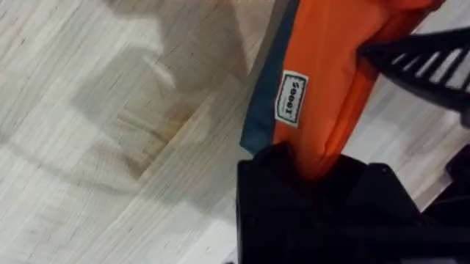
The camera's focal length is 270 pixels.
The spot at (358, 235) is 16.3 cm above the table.
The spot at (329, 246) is 16.3 cm above the table.
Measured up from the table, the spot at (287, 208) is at 13.7 cm.
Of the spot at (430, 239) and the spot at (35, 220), the spot at (430, 239) is higher.
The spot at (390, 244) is 16.9 cm above the table.
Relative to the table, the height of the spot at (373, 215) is 15.0 cm.
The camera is 21.3 cm above the table.
